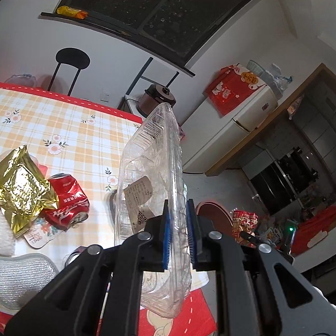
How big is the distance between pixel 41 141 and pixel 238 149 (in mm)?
1990

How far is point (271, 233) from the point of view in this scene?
182.5cm

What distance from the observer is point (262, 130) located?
1686 mm

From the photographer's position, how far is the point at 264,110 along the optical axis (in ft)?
4.633

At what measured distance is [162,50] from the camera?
123.6 centimetres

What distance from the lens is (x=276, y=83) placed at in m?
1.207

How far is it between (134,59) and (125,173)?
1350mm

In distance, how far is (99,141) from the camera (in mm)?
445

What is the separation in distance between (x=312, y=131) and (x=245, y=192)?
200.7 cm

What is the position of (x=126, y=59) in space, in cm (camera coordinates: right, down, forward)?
(-36.1, -90.5, 109.7)

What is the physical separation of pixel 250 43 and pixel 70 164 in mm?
2047

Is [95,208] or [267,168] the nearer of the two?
[95,208]

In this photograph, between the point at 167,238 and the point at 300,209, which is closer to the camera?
the point at 167,238

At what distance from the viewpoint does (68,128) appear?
39.7cm

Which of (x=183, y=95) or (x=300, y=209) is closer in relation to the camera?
(x=183, y=95)

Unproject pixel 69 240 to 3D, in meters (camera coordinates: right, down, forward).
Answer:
(-0.189, 0.139, 0.243)

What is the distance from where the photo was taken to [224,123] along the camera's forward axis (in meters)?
1.499
